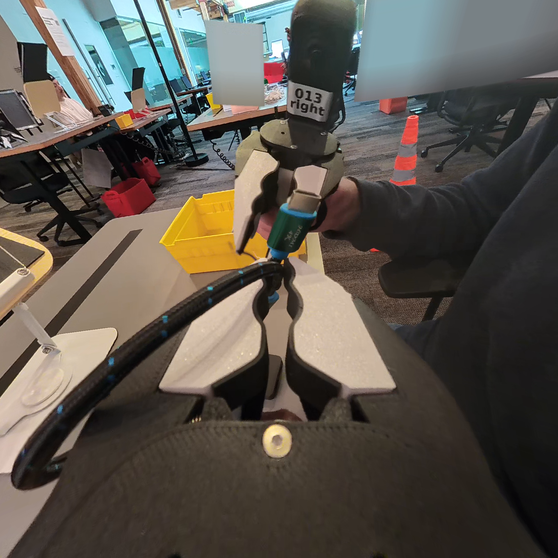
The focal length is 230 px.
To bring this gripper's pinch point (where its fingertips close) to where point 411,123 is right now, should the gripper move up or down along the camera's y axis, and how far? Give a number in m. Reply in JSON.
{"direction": "up", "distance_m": 0.726}

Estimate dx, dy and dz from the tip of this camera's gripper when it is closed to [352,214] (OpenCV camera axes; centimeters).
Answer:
(9.3, -7.0, 15.1)

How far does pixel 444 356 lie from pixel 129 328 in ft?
1.726

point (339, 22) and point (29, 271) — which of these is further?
point (29, 271)

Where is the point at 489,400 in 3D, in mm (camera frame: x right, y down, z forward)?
(185, 107, 206)

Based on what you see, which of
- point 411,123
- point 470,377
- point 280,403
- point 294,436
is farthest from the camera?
point 411,123

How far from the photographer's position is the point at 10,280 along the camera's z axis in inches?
12.90

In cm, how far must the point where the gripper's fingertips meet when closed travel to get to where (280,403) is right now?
25.3

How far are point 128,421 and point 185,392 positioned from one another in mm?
13

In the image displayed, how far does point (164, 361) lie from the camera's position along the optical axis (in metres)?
0.070

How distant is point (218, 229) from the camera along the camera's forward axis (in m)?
0.675

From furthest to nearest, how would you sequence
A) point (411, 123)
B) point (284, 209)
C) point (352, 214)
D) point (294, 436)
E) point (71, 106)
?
point (71, 106)
point (411, 123)
point (352, 214)
point (284, 209)
point (294, 436)

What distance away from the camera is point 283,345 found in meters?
0.382

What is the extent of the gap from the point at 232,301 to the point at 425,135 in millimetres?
3693

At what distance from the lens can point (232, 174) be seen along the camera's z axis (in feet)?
10.152

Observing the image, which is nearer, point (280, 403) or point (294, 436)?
point (294, 436)

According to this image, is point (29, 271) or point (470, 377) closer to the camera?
point (470, 377)

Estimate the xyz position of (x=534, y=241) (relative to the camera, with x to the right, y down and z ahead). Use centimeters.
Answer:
(22.3, -3.3, 20.5)

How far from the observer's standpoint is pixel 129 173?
10.205 ft

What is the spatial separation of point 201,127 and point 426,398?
1972 mm

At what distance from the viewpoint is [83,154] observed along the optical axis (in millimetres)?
2970

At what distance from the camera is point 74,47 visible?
174.95 inches

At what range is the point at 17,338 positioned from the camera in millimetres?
509

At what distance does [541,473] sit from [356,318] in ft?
0.738

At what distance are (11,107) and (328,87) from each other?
3.819 meters

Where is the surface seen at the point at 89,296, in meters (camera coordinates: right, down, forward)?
(-0.462, 0.042, 0.569)

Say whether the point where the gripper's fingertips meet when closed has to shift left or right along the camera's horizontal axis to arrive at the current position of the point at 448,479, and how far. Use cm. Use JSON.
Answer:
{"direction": "right", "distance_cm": 3.2}
